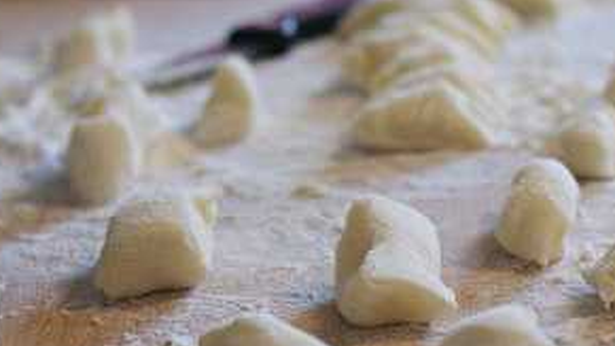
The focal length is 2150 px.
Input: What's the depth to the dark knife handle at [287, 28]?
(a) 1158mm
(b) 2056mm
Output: a
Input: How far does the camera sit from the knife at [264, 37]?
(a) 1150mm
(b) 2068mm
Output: a
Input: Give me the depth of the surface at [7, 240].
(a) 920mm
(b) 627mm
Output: a
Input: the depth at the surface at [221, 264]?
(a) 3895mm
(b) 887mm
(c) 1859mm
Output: b
